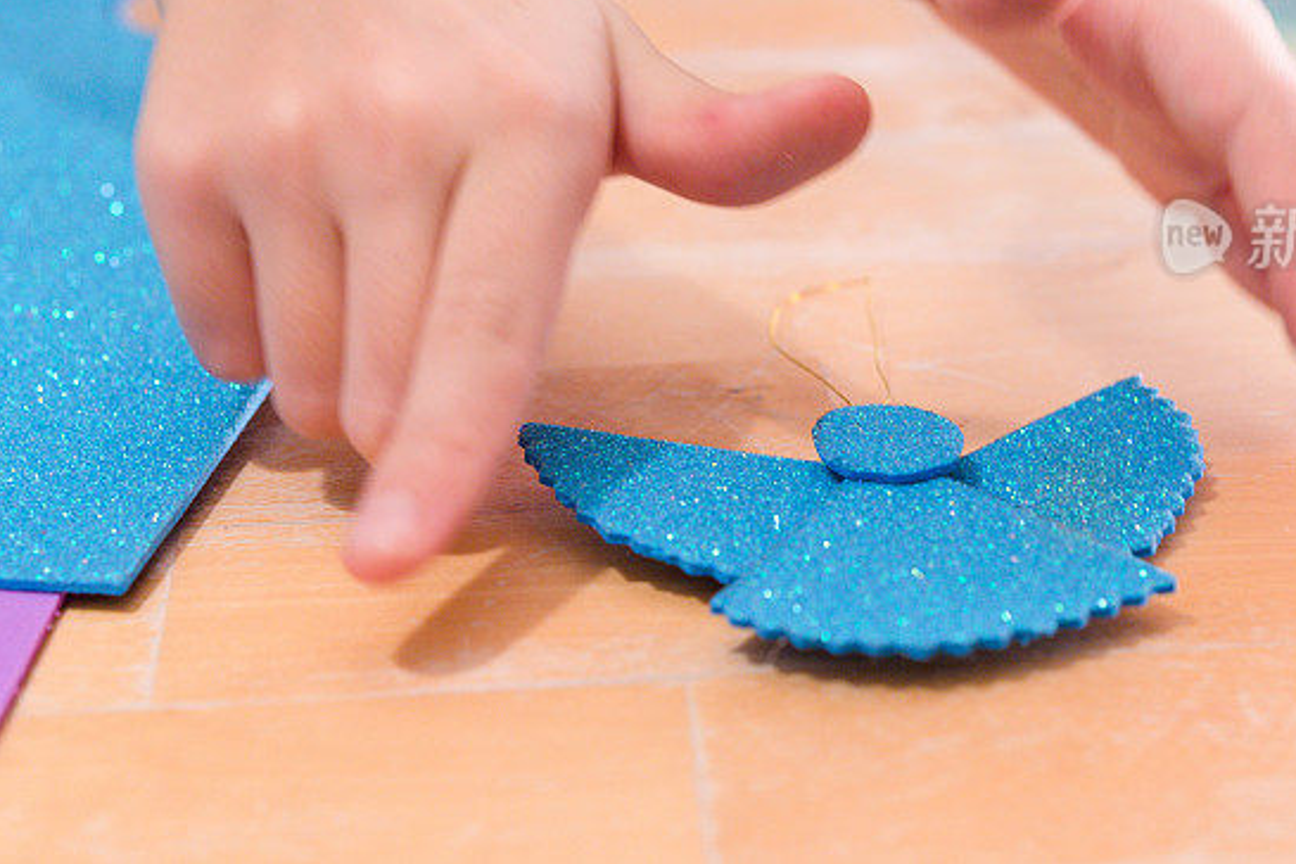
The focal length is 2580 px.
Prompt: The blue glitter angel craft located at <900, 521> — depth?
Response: ~41 cm

